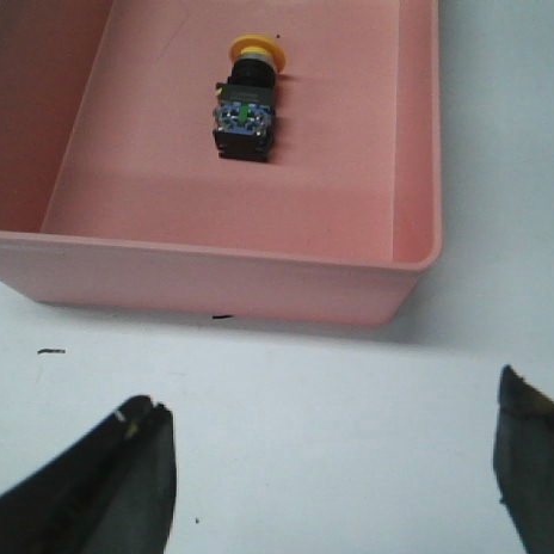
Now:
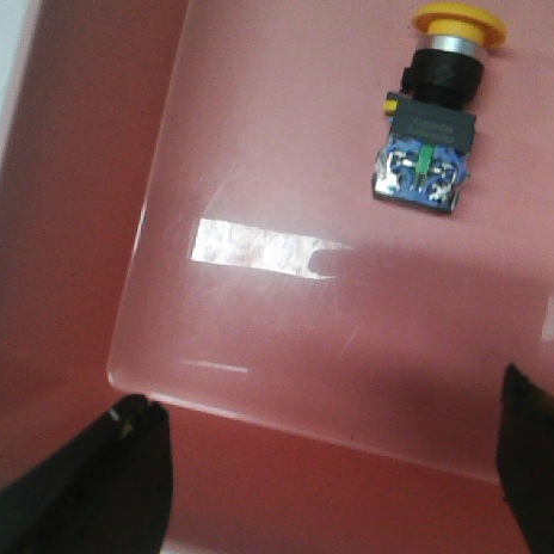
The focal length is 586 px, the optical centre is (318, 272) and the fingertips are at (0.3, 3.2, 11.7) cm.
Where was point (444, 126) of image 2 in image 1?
[254, 94]
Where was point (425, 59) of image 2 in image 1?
[238, 65]
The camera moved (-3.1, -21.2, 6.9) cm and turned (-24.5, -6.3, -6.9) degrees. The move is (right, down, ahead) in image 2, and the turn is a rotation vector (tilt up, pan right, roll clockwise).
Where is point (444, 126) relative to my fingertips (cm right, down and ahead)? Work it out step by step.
Match in image 1: (254, 94)
Lens distortion: small
With the camera's turn undone = (254, 94) rotated by (24.5, 6.3, 6.9) degrees = (357, -247)
Shift in y = -247 - 126 = -373 px
Pixels from centre = -247 - 272 = -519 px
Depth = (focal length × move down - pixels from centre × move ahead) / shift = (586 × (-21.2) - (-519) × 6.9) / (-373) = (-12423.2 - (-3581.1)) / (-373) = -8842.1 / (-373) = 23.7 cm
Right of the camera = (x - centre x) × depth / focal length = (444 - 318) × 23.7 / 586 = 5.1 cm
Down from the camera = (y - centre y) × depth / focal length = (126 - 272) × 23.7 / 586 = -5.9 cm
From the fingertips = (right, down, depth) - fingertips = (5.1, -5.9, 23.7) - (0.3, 3.2, 11.7) = (4.8, -9.1, 12.0) cm
Between the fingers? no
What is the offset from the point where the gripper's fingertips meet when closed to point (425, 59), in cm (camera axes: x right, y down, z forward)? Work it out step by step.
Match in image 1: (238, 65)
Lens distortion: small
With the camera's turn undone = (238, 65) rotated by (24.5, 6.3, 6.9) degrees = (341, -297)
Shift in y = -297 - 59 = -356 px
Pixels from centre = -297 - 272 = -569 px
Depth = (focal length × move down - pixels from centre × move ahead) / shift = (586 × (-21.2) - (-569) × 6.9) / (-356) = (-12423.2 - (-3926.1)) / (-356) = -8497.1 / (-356) = 23.9 cm
Right of the camera = (x - centre x) × depth / focal length = (425 - 318) × 23.9 / 586 = 4.4 cm
Down from the camera = (y - centre y) × depth / focal length = (59 - 272) × 23.9 / 586 = -8.7 cm
From the fingertips = (right, down, depth) - fingertips = (4.4, -8.7, 23.9) - (0.3, 3.2, 11.7) = (4.1, -11.9, 12.2) cm
Between the fingers? no
